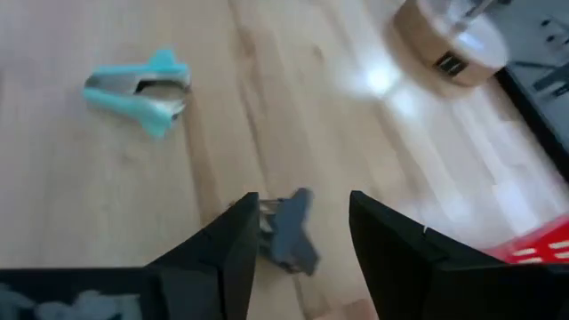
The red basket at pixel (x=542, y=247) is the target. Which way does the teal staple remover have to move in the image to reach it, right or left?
right
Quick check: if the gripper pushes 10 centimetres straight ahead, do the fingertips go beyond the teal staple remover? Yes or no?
yes
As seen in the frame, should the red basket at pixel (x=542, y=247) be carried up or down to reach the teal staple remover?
up
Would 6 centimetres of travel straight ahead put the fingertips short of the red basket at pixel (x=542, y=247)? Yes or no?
yes
